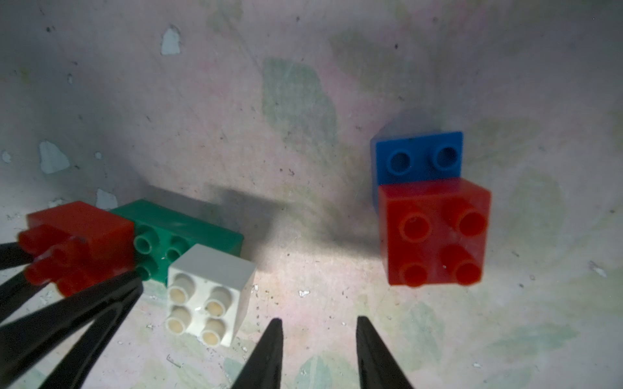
- Where along the depth axis is the blue brick located at 418,158, counting from the camera, in cm?
- 8.2 centimeters
- I'm aiming for the blue brick located at 418,158: left or right from here?
- right
- For the gripper to line up with the blue brick located at 418,158, what vertical move in the gripper frame is needed, in cm?
- up 6.4 centimeters
